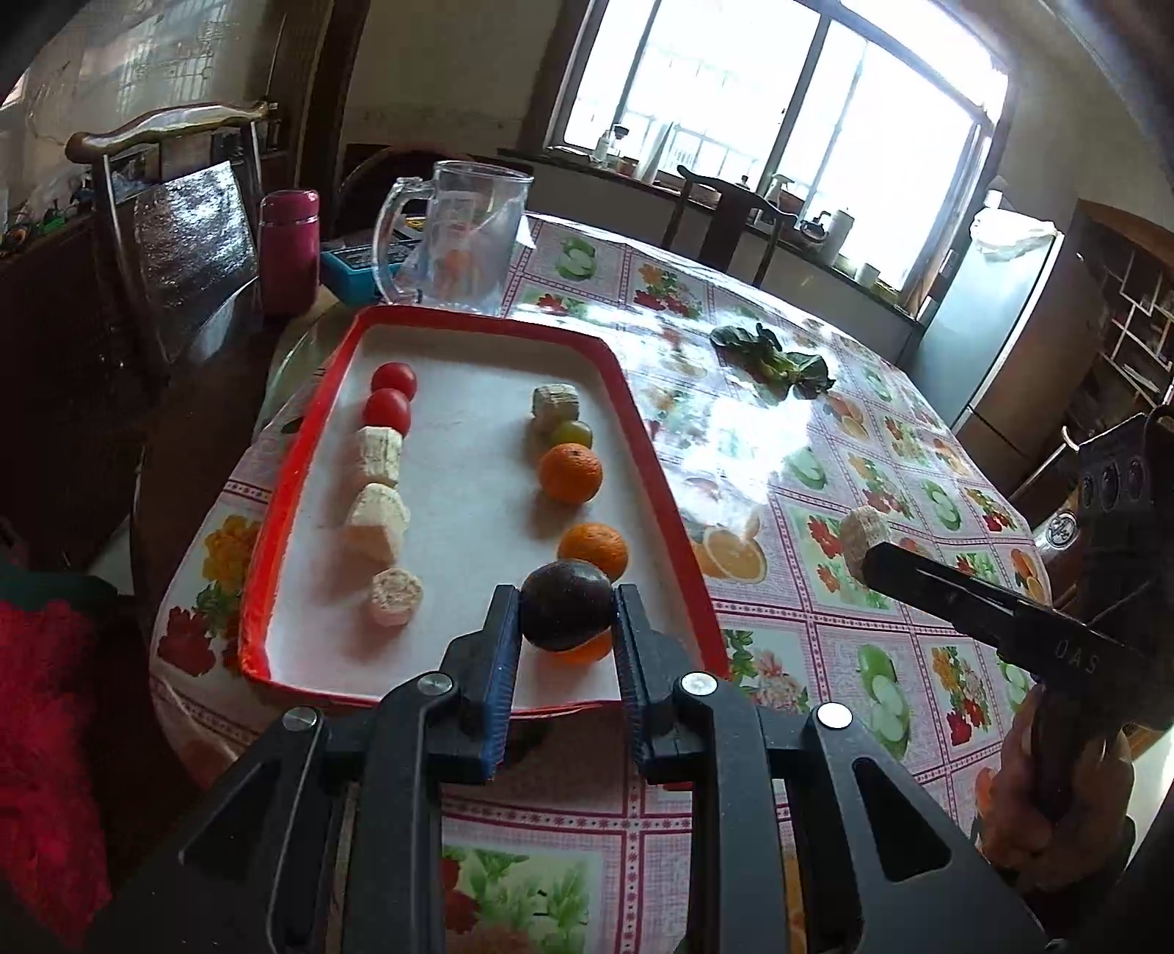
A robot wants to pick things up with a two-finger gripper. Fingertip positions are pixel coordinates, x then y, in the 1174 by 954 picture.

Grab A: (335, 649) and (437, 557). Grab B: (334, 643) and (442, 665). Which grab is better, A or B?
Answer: A

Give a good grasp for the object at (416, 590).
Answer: [[346, 609], [445, 605]]

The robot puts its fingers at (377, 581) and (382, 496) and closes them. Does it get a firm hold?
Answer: Yes

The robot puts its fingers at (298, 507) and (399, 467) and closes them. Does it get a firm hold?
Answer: No

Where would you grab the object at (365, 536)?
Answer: [[332, 525], [424, 545]]

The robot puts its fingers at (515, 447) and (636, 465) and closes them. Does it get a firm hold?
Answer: No

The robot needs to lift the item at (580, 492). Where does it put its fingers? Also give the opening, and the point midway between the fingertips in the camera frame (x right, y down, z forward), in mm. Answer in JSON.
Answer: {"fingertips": [[497, 482], [629, 493]], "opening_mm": 81, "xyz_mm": [1, 4, 265]}

